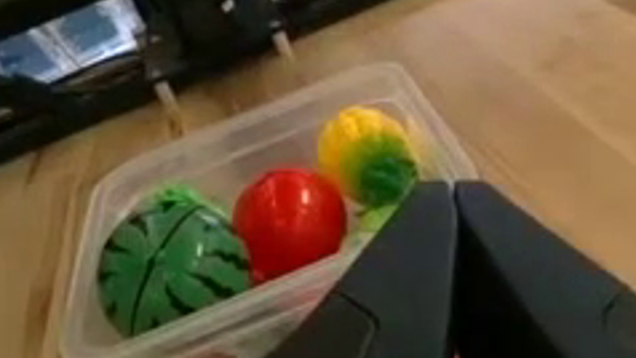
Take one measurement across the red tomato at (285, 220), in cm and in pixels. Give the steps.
Real size ≈ 4.5 cm
Endpoints: (241, 237), (341, 199)
Size in pixels = sqrt((341 - 241)^2 + (237 - 199)^2) = 107 px
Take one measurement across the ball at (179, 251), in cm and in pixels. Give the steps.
Real size ≈ 5.6 cm
Endpoints: (99, 286), (232, 229)
Size in pixels = sqrt((232 - 99)^2 + (286 - 229)^2) = 145 px
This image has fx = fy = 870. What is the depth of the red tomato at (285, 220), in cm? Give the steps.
Distance = focal length * real size / size in pixels = 870 * 4.5 / 107 = 36.6 cm
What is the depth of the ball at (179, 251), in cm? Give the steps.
Distance = focal length * real size / size in pixels = 870 * 5.6 / 145 = 33.6 cm
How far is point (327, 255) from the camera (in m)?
0.36
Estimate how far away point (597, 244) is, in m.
0.37
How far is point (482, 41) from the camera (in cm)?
60.4
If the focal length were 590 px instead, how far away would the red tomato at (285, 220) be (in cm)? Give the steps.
Distance = focal length * real size / size in pixels = 590 * 4.5 / 107 = 24.8 cm
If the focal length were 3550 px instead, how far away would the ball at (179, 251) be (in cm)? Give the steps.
Distance = focal length * real size / size in pixels = 3550 * 5.6 / 145 = 137.1 cm
